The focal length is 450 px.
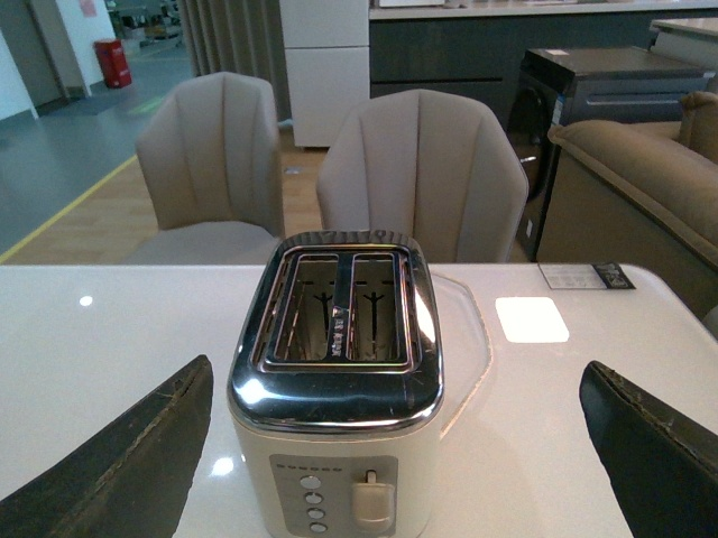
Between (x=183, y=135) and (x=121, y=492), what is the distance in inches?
59.14

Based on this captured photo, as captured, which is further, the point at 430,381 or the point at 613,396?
the point at 430,381

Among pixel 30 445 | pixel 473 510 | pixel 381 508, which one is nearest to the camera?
pixel 381 508

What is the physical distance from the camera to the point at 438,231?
117.0cm

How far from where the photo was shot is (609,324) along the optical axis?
631mm

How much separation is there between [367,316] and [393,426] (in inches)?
7.86

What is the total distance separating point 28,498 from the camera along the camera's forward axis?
2.41 inches

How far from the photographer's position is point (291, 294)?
0.388 metres

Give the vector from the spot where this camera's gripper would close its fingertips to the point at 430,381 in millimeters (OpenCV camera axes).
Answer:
(39, 48, 193)

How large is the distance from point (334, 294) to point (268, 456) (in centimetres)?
14.2

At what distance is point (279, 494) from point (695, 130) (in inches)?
67.85

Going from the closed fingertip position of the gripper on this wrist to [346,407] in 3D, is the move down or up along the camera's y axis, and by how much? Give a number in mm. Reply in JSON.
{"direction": "down", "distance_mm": 61}

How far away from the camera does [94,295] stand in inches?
28.28

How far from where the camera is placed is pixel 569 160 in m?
1.686

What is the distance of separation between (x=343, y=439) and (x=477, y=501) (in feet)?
0.729

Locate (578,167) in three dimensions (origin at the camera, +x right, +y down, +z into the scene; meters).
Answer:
(0.798, -0.389, 1.616)

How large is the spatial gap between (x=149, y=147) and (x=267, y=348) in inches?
50.02

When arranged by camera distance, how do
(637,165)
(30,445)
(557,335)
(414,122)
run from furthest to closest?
(637,165) > (414,122) > (557,335) > (30,445)

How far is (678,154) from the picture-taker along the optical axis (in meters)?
1.200

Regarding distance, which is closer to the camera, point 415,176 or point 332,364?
point 332,364

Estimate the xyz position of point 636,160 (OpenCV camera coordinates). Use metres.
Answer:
(0.803, -0.329, 1.281)

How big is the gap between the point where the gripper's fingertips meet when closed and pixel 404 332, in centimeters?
24.1

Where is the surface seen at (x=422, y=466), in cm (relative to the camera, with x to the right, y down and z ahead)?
(4.3, 13.1, 30.2)

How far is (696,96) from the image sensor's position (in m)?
1.408

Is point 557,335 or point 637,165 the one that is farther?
point 637,165

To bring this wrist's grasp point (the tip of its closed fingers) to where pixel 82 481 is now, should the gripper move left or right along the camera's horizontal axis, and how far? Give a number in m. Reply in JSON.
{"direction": "left", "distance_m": 0.048}

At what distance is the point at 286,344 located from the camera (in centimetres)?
33.9
